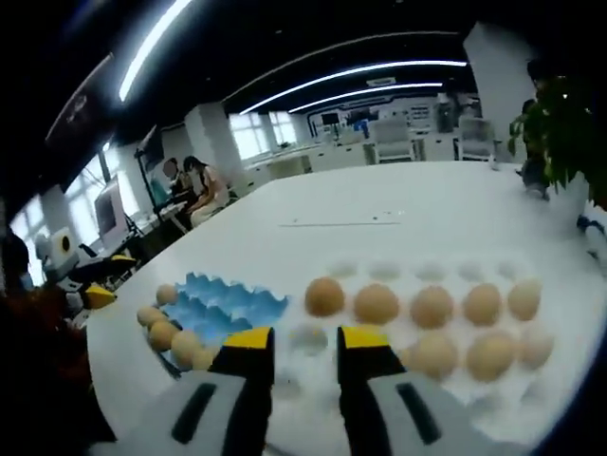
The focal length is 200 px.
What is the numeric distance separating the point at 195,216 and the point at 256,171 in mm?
1577

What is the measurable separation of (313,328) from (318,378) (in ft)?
0.162

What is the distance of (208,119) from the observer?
333.7cm

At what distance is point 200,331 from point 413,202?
0.467 m

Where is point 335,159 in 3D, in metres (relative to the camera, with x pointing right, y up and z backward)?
(0.382, 0.990, -2.447)

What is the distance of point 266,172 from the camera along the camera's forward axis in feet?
10.112

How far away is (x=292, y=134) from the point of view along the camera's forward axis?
610.3cm

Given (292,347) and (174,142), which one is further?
(174,142)

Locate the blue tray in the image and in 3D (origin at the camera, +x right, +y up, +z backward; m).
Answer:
[228, 302], at (-0.101, -0.088, -0.235)

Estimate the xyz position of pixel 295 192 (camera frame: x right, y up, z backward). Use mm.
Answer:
(-41, 166, -763)

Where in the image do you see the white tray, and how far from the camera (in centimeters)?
(383, 272), 21.5 centimeters

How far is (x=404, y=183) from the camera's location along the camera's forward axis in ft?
1.762

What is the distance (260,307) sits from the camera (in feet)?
0.728

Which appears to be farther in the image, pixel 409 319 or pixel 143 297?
pixel 143 297

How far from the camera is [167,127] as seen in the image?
10.964ft

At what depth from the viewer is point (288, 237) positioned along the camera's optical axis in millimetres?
416

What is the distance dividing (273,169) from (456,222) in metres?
3.146

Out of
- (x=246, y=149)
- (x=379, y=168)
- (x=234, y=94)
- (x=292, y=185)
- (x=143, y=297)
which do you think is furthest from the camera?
(x=246, y=149)

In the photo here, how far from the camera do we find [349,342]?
0.085 m
